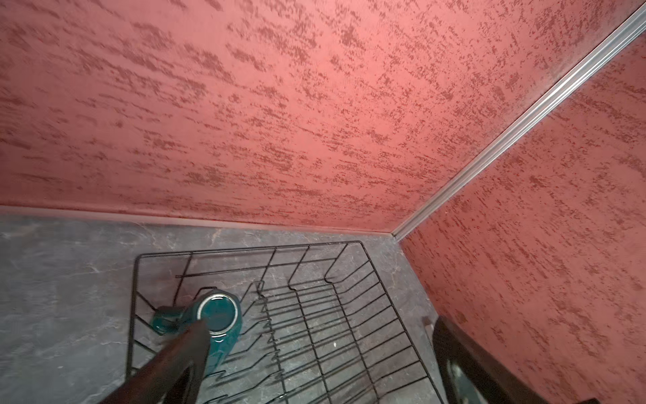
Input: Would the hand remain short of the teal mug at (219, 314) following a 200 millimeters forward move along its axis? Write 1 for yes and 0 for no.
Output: 0
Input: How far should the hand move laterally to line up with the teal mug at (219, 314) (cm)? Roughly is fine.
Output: 13 to the left
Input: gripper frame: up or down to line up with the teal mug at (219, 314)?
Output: down
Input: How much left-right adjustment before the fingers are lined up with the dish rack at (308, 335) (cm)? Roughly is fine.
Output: 3 to the left
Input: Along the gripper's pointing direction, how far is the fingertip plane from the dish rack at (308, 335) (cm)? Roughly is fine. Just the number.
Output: 24
